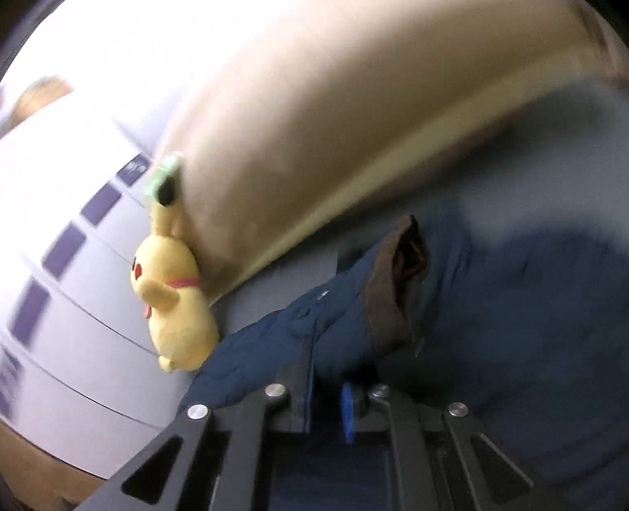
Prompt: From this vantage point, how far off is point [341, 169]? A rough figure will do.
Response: 37 centimeters.

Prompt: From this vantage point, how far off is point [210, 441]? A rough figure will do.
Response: 6 centimeters.

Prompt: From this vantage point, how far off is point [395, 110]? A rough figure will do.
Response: 29 centimeters.

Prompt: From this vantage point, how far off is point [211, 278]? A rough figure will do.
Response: 59 centimeters.

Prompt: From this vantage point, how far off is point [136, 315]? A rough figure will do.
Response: 114 centimeters.

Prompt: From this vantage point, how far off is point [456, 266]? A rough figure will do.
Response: 24 centimeters.

